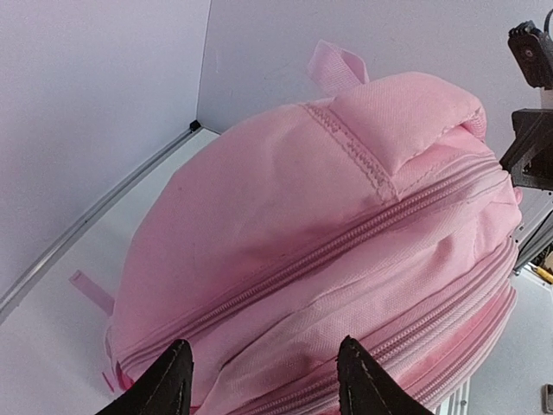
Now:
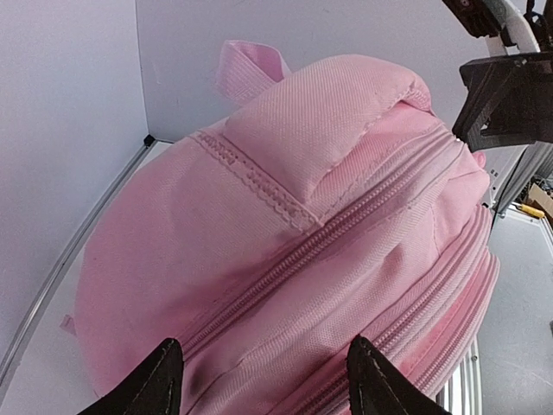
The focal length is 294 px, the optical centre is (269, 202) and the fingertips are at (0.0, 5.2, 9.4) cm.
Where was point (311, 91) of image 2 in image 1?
[406, 91]
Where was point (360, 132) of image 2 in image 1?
[439, 133]
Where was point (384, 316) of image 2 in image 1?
[428, 301]
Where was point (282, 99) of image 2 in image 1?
[384, 91]
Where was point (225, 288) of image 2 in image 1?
[297, 243]
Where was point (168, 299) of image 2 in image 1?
[244, 242]
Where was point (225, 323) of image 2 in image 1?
[284, 280]
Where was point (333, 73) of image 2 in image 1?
[422, 82]
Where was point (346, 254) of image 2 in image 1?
[413, 230]
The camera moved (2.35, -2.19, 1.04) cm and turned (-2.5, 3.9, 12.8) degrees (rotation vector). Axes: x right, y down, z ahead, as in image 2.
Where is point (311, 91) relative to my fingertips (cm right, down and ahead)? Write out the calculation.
Match in image 1: (406, 91)
Lens distortion: too large to triangulate
Depth ≈ 10.7 cm
Right of the camera ≈ 1.6 cm
Down from the camera ≈ -4.3 cm
From the fingertips = (right, down, depth) - fingertips = (1.6, -4.3, 10.7) - (0.0, 5.2, 9.4) = (1.6, -9.5, 1.3) cm
If I closed now, would that point be between the fingertips? no
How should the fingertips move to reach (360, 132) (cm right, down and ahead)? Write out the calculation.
Match in image 1: (439, 133)
Lens distortion: too large to triangulate
Depth ≈ 10.5 cm
Right of the camera ≈ 3.4 cm
Down from the camera ≈ -2.6 cm
From the fingertips = (right, down, depth) - fingertips = (3.4, -2.6, 10.5) - (0.0, 5.2, 9.4) = (3.4, -7.8, 1.1) cm
If I closed now, would that point be between the fingertips? no
